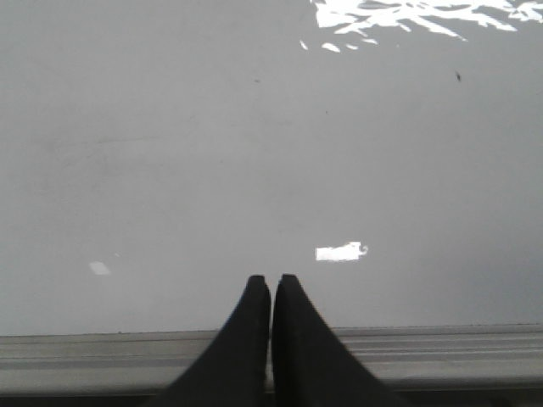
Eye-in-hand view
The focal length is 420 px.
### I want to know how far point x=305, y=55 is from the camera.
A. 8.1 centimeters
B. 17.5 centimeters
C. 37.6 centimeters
B

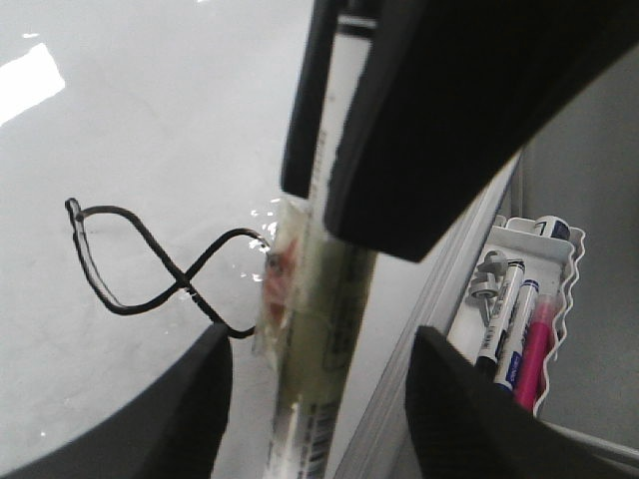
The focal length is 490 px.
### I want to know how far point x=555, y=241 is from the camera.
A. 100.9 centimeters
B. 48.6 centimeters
B

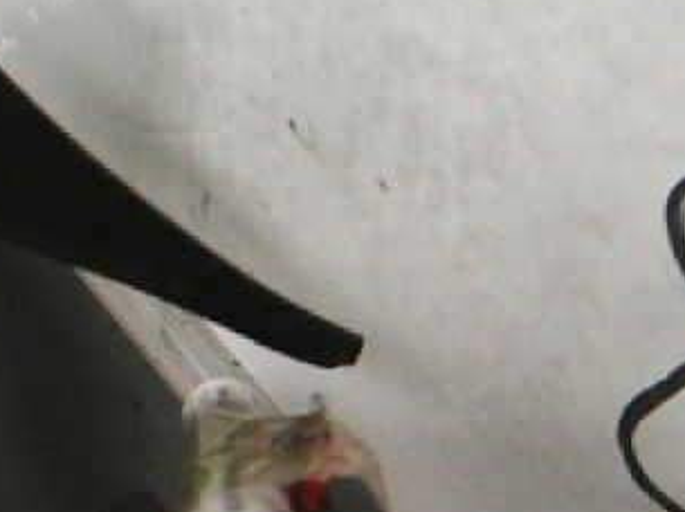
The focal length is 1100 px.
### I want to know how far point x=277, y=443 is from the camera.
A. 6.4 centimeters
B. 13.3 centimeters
B

